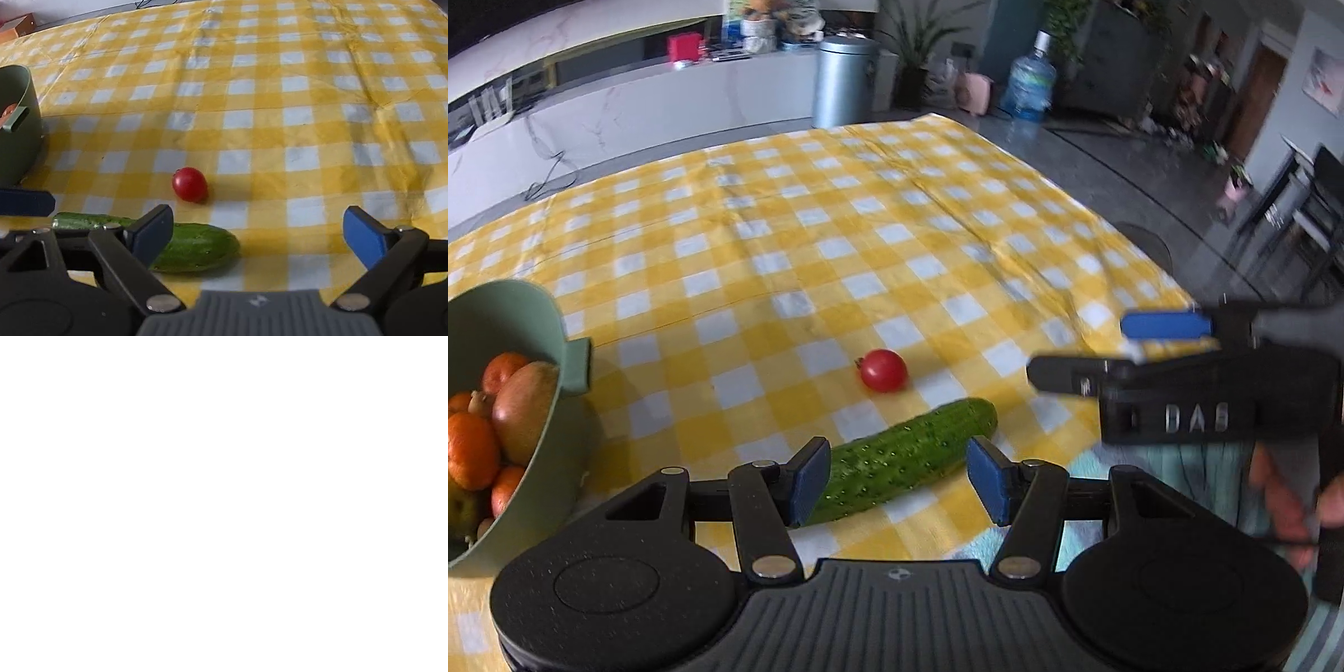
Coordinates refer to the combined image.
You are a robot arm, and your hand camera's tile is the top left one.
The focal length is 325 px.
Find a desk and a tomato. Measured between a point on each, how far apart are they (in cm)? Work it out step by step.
Desk: pixel (307, 84), depth ~ 36.7 cm
Tomato: pixel (190, 185), depth ~ 25.9 cm
Difference in the image plane ~ 14.9 cm
Depth difference = 36.7 - 25.9 = 10.8 cm
Total distance = sqrt(difference in the image plane**2 + depth difference**2) = sqrt(14.9**2 + 10.8**2) = 18.4 cm
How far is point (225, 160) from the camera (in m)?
0.30
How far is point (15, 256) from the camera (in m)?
0.06
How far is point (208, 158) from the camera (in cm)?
30.1
